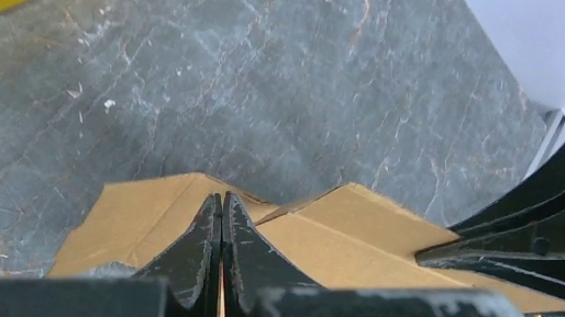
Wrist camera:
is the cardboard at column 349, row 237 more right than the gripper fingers Yep.
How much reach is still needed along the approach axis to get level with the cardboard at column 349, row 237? Around 23 millimetres to go.
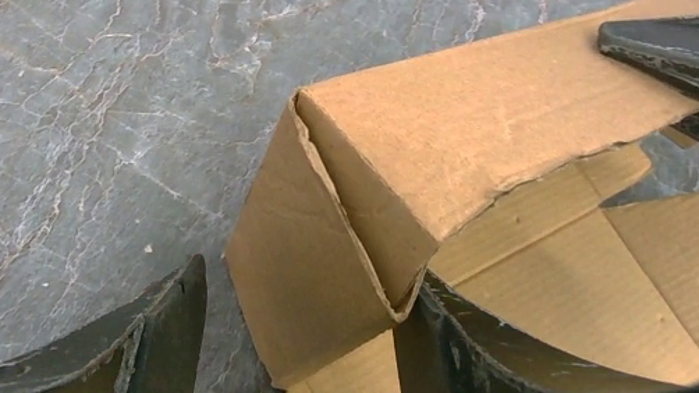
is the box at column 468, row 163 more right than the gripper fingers Yep.
